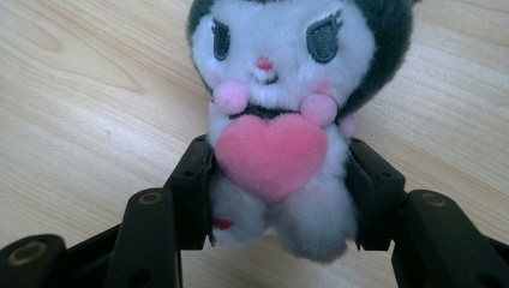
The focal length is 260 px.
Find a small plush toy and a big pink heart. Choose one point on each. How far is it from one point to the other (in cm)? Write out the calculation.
Small plush toy: at (298, 58), depth ~ 6.3 cm
Big pink heart: at (270, 153), depth ~ 6.5 cm
Gap across the image ~ 2.4 cm
Depth gap = 6.5 - 6.3 = 0.2 cm
Distance = sqrt(gap across the image**2 + depth gap**2) = sqrt(2.4**2 + 0.2**2) = 2.4 cm
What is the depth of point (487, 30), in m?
0.125
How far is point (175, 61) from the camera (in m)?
0.133
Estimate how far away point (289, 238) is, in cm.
6.9
